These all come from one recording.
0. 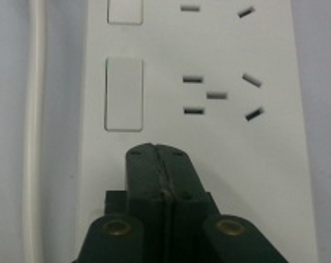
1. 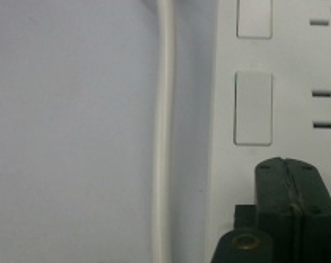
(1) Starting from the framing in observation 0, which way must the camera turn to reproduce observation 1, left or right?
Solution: Left.
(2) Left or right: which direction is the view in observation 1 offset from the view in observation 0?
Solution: Left.
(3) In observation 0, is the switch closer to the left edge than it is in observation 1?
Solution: Yes.
